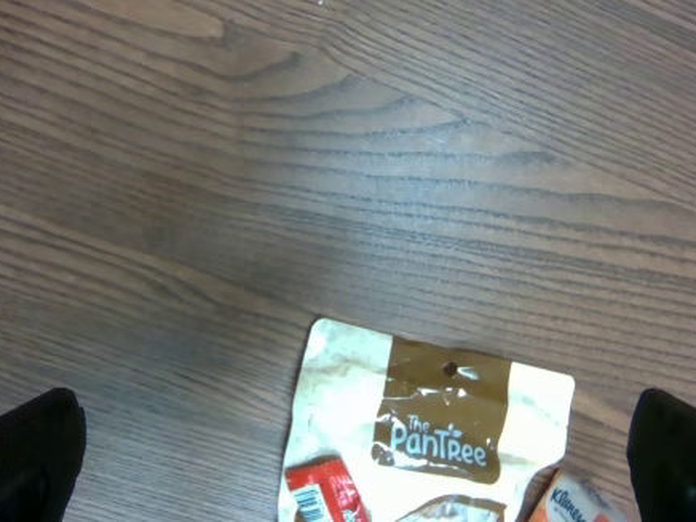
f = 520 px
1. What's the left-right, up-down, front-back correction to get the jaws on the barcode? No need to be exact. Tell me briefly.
I'd say 2cm left, 16cm down and 11cm forward.
